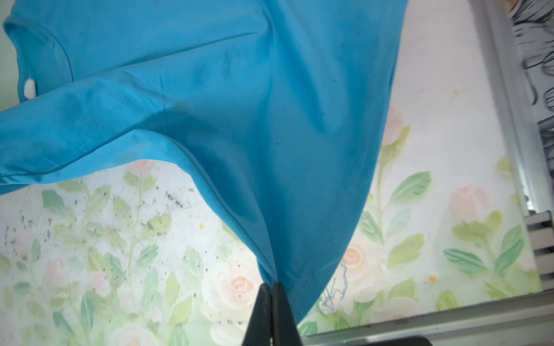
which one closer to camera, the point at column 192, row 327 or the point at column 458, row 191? point at column 458, row 191
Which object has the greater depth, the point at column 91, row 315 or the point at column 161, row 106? point at column 91, row 315
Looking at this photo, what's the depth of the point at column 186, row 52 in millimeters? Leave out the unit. 237
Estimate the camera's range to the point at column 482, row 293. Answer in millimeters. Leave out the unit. 234
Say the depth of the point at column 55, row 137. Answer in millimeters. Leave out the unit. 241
